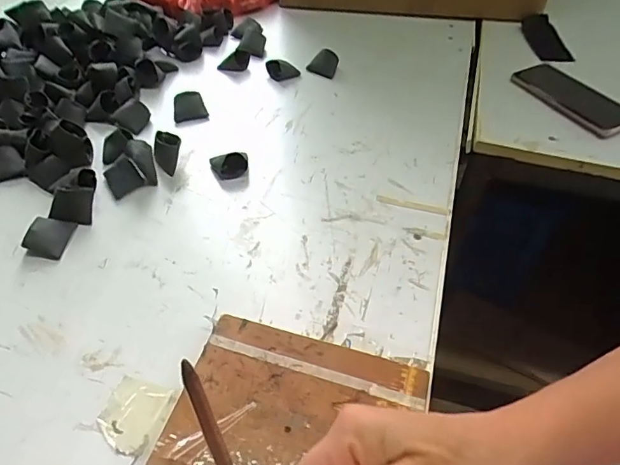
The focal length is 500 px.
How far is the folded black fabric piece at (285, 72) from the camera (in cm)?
70.4
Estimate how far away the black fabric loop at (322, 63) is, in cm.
71.1
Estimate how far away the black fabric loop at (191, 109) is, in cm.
63.4
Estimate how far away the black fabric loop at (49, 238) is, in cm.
48.2
